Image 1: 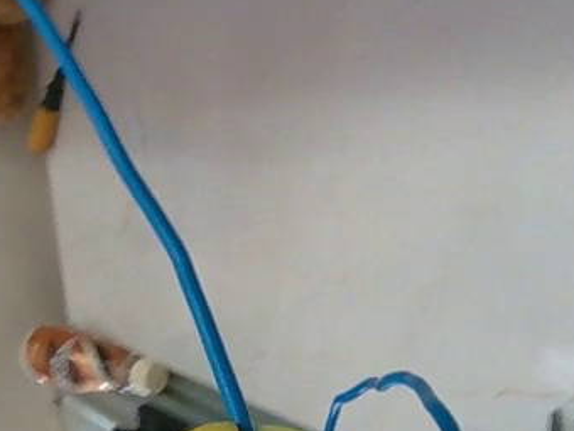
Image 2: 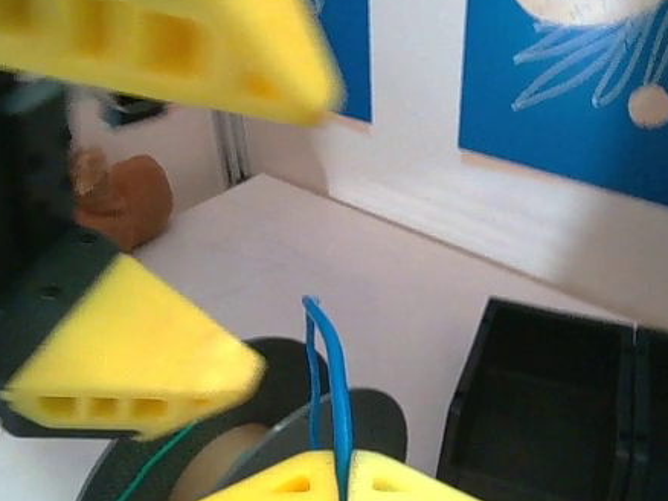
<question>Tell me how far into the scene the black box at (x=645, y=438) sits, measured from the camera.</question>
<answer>Approximately 39.3cm</answer>
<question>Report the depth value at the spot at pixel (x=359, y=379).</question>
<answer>Approximately 56.4cm</answer>
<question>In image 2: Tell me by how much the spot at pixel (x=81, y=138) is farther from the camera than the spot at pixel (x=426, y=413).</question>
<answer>Approximately 24.8cm</answer>
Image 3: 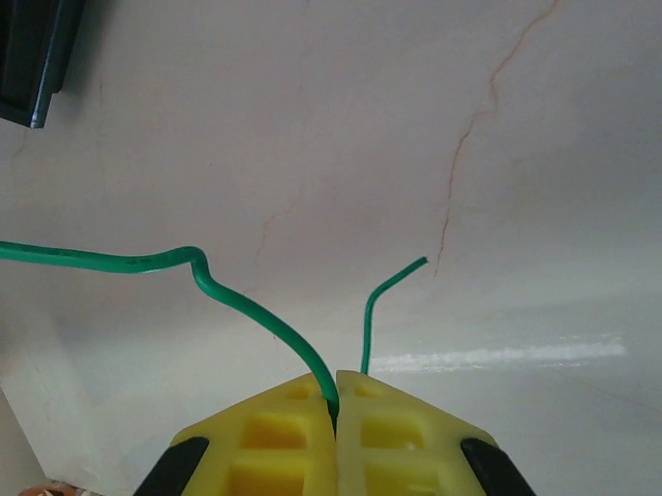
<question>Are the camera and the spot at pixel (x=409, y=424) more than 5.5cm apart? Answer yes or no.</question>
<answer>Yes</answer>
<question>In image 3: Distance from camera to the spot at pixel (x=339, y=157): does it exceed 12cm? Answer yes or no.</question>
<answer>Yes</answer>
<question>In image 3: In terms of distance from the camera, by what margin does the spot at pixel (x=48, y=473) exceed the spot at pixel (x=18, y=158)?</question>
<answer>Approximately 29.4cm</answer>
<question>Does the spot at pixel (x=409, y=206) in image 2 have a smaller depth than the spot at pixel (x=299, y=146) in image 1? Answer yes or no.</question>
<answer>No</answer>
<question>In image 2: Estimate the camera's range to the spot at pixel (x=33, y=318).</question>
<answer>Approximately 16.4cm</answer>
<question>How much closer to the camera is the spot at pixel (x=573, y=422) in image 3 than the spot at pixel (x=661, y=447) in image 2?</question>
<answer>29.4cm</answer>
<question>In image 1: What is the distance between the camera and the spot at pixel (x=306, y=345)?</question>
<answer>Approximately 42.5cm</answer>
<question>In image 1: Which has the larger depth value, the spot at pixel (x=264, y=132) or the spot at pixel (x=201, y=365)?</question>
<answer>The spot at pixel (x=201, y=365)</answer>
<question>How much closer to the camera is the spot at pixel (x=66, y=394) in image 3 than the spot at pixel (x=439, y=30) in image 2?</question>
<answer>11.5cm</answer>
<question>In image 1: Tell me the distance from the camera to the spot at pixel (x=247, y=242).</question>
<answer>Approximately 45.2cm</answer>
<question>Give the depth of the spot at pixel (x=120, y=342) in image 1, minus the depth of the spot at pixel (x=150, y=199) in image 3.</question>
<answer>32.8cm</answer>
